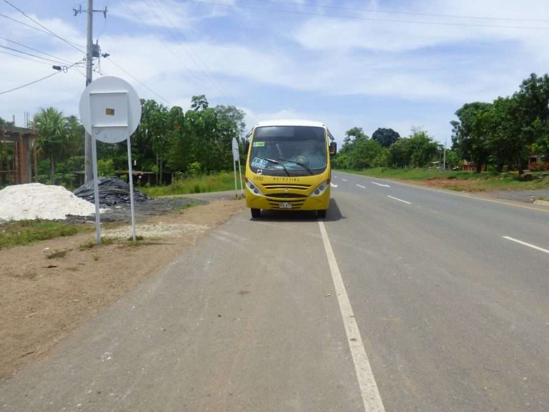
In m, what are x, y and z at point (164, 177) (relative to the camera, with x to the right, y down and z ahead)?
(-10.42, -2.71, 46.55)

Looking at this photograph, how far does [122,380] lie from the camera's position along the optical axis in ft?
12.0

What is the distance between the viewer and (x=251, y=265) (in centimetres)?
743

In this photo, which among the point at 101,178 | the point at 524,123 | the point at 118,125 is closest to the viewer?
the point at 118,125

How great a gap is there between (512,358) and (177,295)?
366 centimetres

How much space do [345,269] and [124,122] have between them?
4.63 m

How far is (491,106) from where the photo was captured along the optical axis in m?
44.2

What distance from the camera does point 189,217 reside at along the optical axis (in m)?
13.7

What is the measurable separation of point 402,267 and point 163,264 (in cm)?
365

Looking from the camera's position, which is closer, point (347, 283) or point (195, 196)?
point (347, 283)

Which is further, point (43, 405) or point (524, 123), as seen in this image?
point (524, 123)

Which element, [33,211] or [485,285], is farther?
[33,211]

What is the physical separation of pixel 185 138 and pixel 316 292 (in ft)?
127

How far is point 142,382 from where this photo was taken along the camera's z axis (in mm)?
3631

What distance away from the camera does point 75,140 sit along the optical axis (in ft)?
139

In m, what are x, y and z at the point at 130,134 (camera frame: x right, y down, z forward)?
(-2.59, -1.27, 8.83)

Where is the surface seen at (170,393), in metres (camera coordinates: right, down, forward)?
(-0.73, 1.32, 3.46)

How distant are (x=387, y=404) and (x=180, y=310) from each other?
106 inches

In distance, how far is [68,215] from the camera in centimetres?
1324

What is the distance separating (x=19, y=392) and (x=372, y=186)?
29.2 metres

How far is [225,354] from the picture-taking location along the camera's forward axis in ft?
13.5

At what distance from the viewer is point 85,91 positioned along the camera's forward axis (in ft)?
27.8

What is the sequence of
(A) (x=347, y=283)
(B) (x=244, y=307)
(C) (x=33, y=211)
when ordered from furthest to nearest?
(C) (x=33, y=211), (A) (x=347, y=283), (B) (x=244, y=307)
